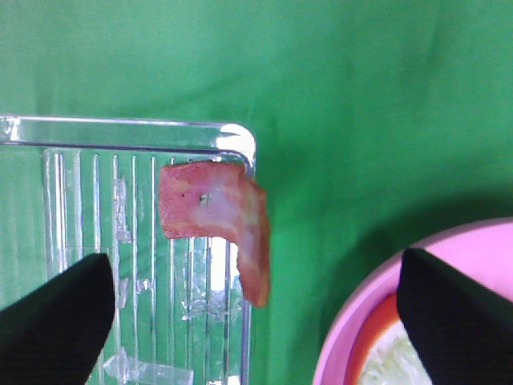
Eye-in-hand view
**distance gripper fingertips→the round pink plate at <478, 248> in millimetres? A rough figure will do. Number only.**
136

